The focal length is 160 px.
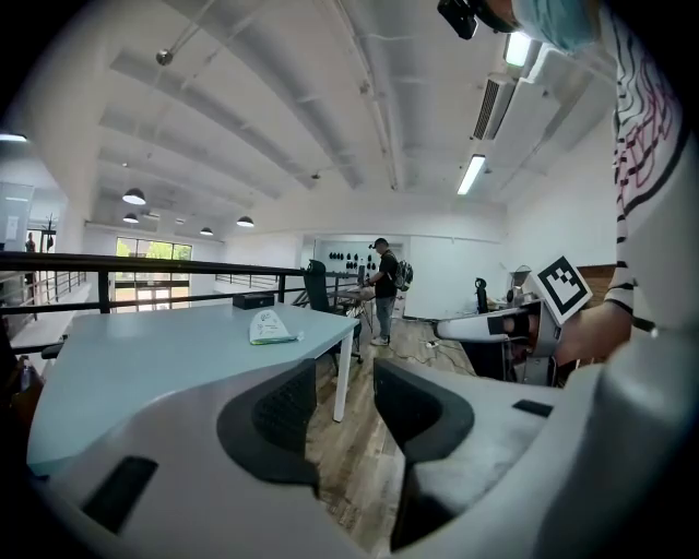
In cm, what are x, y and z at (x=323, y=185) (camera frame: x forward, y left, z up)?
(472.9, 76.0, 297.2)

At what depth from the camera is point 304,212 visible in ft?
17.02

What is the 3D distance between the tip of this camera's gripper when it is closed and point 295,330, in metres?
0.66

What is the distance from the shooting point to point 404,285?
7.766 ft

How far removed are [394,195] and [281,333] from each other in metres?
4.76

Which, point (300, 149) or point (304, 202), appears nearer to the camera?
point (300, 149)

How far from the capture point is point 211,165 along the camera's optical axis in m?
2.93

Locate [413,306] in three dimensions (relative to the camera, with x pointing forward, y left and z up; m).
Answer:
(4.128, -1.701, -0.688)

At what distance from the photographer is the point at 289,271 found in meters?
1.70

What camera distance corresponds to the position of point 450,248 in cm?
384.0

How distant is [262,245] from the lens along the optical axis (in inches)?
222.69

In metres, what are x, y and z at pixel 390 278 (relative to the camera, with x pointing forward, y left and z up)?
(2.356, -0.613, 0.015)

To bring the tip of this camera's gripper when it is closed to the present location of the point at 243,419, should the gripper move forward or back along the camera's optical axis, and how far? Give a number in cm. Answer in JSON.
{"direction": "back", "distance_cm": 6.4}

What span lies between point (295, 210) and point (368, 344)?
488.7 centimetres

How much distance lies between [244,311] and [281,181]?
4952mm

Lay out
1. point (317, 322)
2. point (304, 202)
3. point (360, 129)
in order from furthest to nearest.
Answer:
point (304, 202)
point (360, 129)
point (317, 322)

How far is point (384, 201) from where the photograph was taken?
437.5 cm

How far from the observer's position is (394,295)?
244.8 centimetres

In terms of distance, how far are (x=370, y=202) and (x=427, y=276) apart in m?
2.62

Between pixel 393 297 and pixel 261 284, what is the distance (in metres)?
4.95

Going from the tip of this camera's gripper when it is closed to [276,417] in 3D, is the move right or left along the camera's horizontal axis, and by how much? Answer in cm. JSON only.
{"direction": "left", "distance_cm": 4.4}

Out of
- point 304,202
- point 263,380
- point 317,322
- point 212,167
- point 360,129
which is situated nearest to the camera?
point 263,380

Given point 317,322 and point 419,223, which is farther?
point 419,223

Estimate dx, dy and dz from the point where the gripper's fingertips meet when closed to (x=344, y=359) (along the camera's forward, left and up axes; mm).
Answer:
(846, 30, -436)

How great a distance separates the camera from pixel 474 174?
2.15m

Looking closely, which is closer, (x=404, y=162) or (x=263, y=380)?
(x=263, y=380)

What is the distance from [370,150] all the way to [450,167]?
1.79 meters
